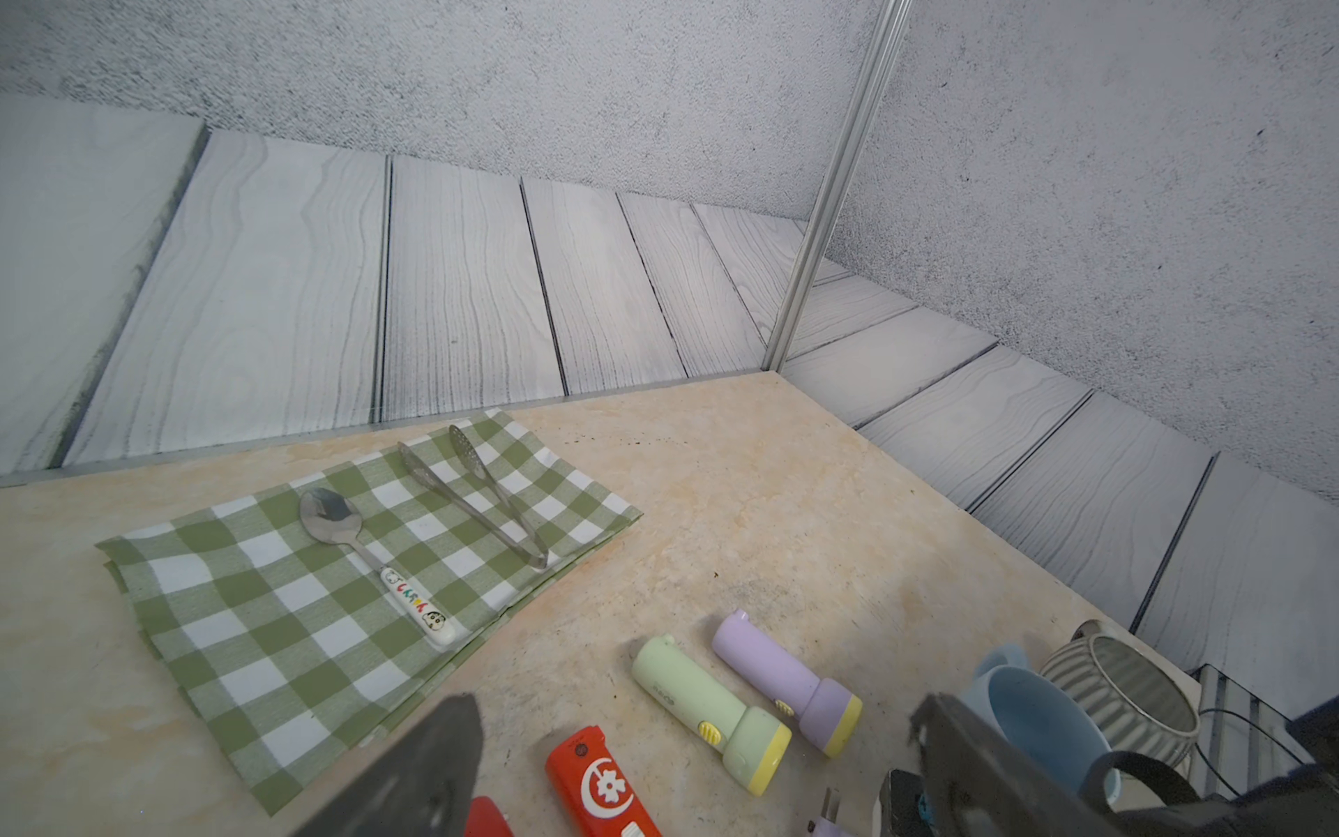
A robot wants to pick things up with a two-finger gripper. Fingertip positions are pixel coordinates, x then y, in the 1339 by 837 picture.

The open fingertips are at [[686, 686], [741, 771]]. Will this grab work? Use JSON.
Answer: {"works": false, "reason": "too_narrow"}

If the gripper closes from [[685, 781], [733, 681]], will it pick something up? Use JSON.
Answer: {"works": true}

